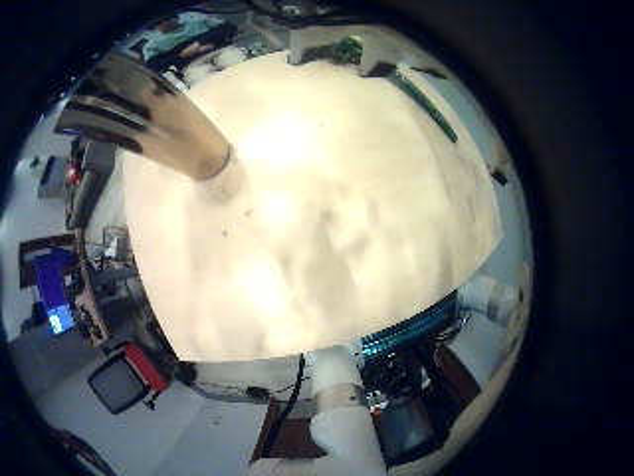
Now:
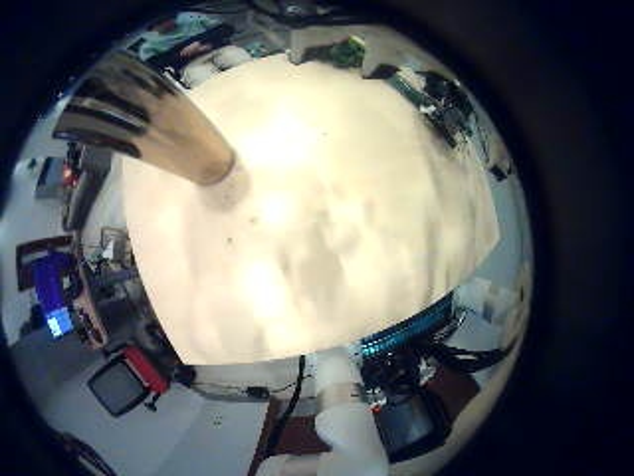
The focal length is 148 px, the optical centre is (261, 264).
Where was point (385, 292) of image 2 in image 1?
[386, 290]
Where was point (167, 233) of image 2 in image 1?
[166, 229]
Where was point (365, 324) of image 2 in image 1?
[366, 323]
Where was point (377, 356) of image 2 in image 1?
[378, 356]
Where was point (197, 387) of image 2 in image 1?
[197, 387]
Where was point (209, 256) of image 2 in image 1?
[207, 253]
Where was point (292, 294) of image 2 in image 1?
[291, 291]
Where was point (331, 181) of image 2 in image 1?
[331, 176]
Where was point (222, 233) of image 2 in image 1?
[221, 228]
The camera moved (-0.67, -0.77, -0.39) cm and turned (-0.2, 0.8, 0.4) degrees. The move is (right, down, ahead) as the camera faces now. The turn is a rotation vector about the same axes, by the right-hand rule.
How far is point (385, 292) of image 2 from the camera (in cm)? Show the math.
Same point in image 1: (386, 290)
Lens distortion: too large to triangulate
Estimated depth ≈ 22.3 cm
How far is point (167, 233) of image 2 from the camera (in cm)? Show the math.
Same point in image 1: (166, 229)
Lens distortion: too large to triangulate
Estimated depth ≈ 30.1 cm
